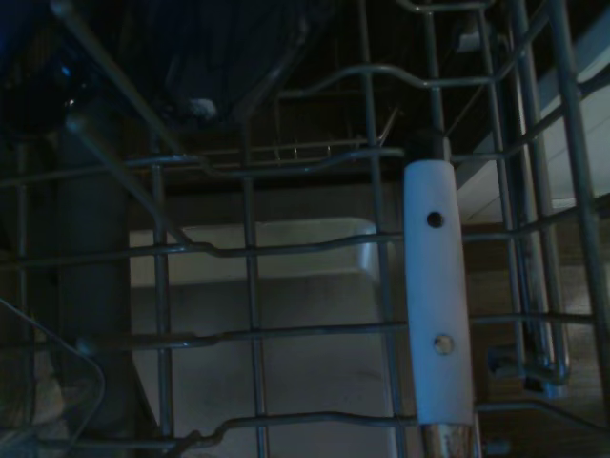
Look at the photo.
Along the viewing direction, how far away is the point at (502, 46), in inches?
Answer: 10.4
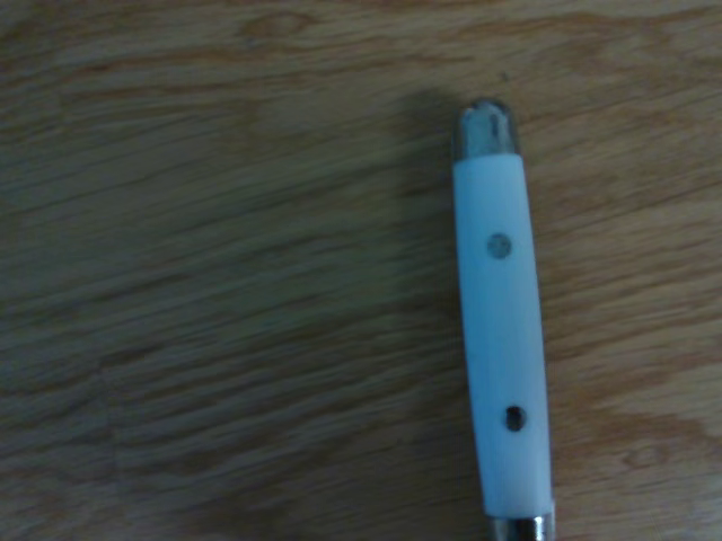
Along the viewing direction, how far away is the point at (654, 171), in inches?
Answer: 6.1
